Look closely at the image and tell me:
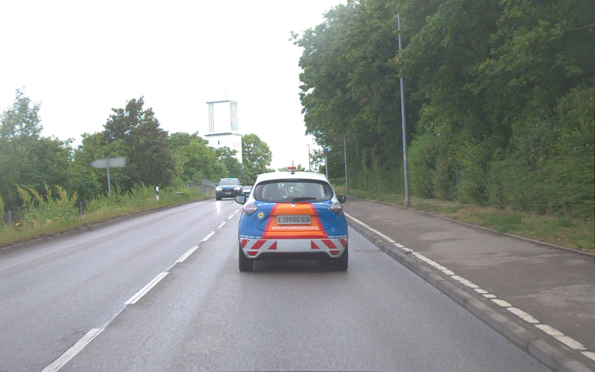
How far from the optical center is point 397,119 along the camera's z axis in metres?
51.4

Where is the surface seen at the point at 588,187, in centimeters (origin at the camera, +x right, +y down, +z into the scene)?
(613, 11, 2220)

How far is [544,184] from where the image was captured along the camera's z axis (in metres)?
26.2

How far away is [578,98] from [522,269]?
36.6ft

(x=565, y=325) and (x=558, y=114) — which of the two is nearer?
(x=565, y=325)

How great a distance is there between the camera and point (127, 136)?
64182 millimetres

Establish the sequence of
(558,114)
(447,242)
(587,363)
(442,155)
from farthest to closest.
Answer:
(442,155) → (558,114) → (447,242) → (587,363)

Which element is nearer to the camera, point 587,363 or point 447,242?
point 587,363

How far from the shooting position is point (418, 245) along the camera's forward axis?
2036 centimetres

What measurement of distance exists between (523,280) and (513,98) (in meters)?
21.5

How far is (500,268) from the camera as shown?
14.8m

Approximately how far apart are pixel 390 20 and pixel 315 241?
35218mm

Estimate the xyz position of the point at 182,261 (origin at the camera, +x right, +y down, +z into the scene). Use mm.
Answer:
(-2003, 1385, 18786)

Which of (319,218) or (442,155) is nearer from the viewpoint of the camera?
(319,218)

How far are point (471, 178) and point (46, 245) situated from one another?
556 inches

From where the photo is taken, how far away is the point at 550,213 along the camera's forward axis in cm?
2589

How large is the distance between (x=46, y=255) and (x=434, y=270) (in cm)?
866

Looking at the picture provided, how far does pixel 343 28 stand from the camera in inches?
2332

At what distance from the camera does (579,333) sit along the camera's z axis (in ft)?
30.4

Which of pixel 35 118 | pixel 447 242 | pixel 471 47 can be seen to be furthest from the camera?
pixel 35 118

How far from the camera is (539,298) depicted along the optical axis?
37.9ft

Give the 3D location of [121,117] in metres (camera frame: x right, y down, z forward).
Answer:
(-10.66, -3.96, 64.86)

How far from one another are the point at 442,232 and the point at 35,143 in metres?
35.4
